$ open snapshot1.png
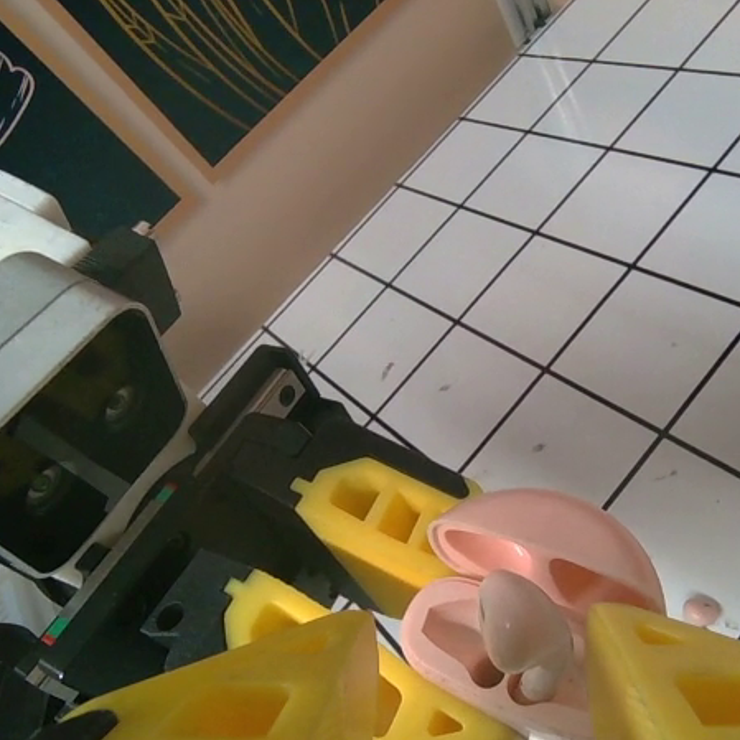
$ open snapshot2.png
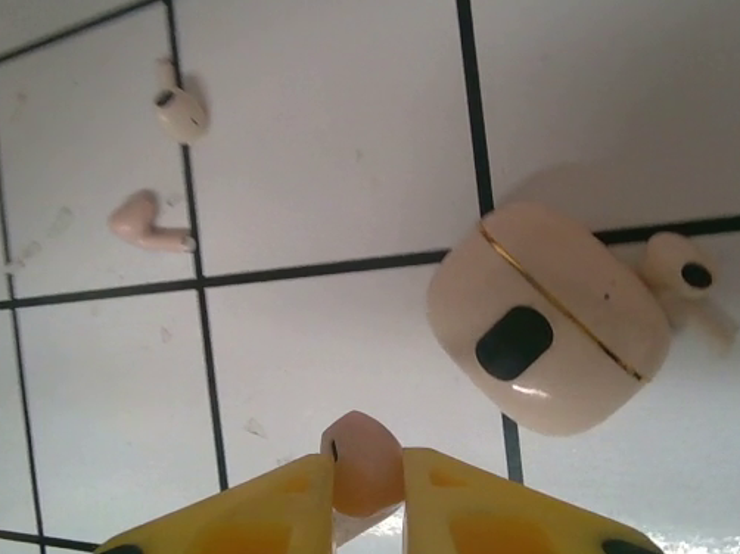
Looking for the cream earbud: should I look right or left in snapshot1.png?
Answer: Right.
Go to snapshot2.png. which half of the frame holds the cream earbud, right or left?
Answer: Left.
